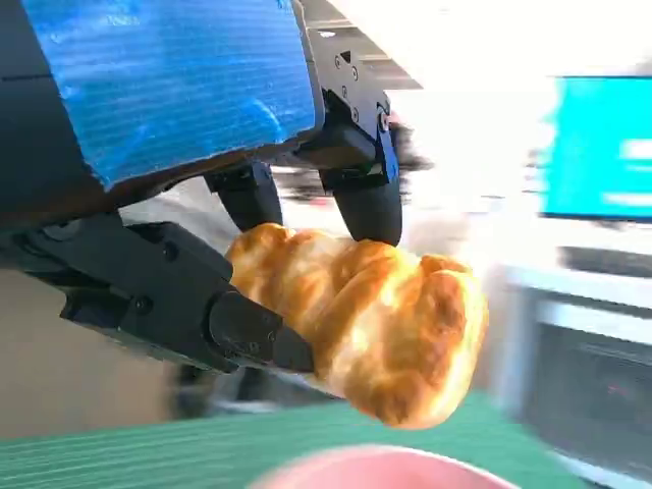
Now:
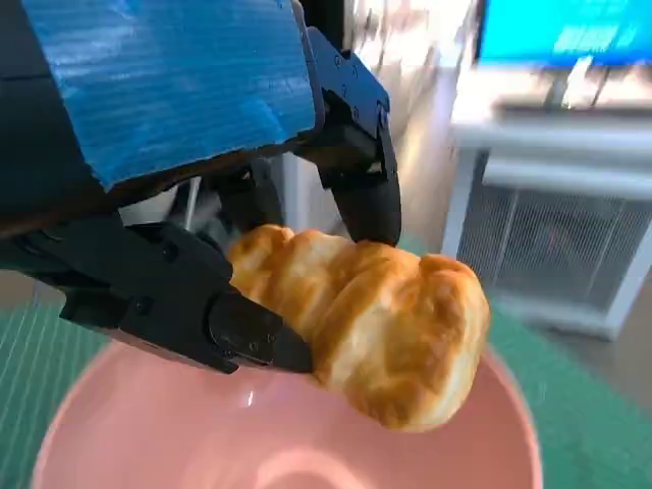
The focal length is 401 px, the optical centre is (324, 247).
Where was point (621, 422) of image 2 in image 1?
out of view
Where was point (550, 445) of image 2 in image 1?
out of view
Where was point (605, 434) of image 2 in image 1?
out of view
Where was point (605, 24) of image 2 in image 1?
out of view
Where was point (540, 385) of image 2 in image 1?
out of view
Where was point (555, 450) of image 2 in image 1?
out of view
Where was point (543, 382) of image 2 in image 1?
out of view
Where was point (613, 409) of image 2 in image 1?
out of view
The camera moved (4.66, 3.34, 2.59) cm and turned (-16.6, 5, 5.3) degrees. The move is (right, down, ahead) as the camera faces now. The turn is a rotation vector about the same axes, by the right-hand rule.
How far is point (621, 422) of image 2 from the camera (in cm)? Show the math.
In image 1: out of view, so can't triangulate
Depth by eye ≈ 27.7 cm
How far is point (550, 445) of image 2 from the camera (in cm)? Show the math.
In image 1: out of view, so can't triangulate
Depth by eye ≈ 26.1 cm
